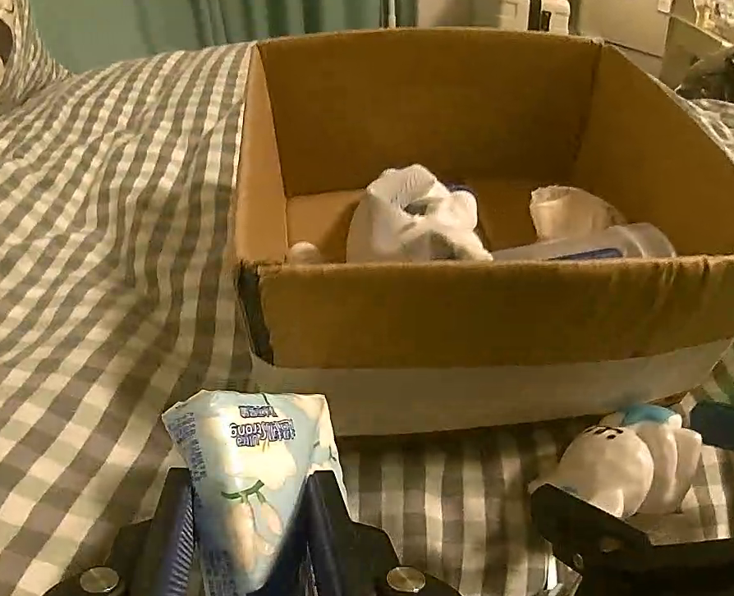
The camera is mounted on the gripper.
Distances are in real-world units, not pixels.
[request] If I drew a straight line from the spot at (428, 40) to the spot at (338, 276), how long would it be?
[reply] It's about 7.8 inches.
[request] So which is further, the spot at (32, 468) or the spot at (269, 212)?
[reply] Probably the spot at (269, 212).
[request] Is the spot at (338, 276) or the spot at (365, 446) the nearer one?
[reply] The spot at (338, 276), it seems.
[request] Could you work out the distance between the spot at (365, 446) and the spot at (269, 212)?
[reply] The distance is about 4.2 inches.
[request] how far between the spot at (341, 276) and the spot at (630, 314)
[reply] Around 3.9 inches, point to point.
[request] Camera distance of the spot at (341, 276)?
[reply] Roughly 5.1 inches.
